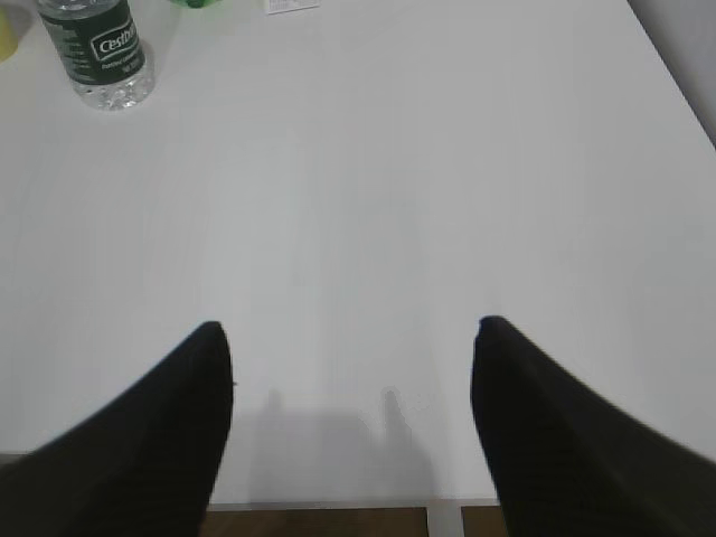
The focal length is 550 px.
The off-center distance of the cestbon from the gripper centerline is 0.170 m to the left.
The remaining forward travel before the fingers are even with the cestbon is 0.302 m.
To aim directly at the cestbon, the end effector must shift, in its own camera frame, up.
